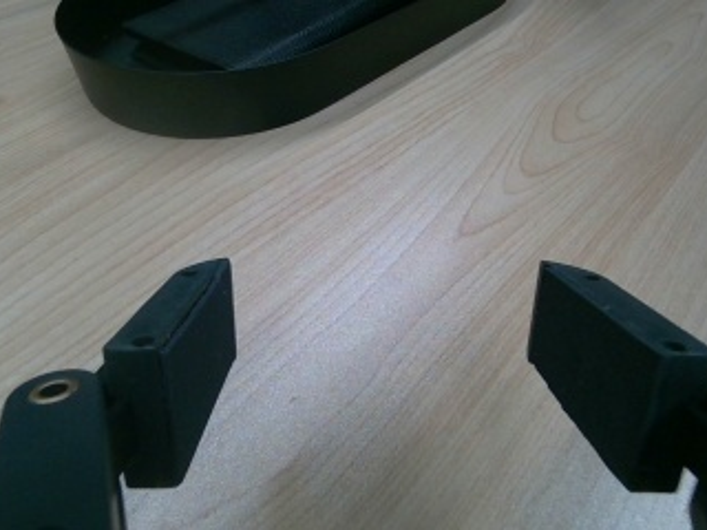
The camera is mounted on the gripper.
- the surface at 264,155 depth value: 204mm
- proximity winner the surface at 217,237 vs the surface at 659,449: the surface at 659,449
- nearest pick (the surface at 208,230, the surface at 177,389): the surface at 177,389
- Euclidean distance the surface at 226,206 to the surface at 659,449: 155mm
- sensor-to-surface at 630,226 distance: 179mm
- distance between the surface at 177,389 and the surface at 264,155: 148mm
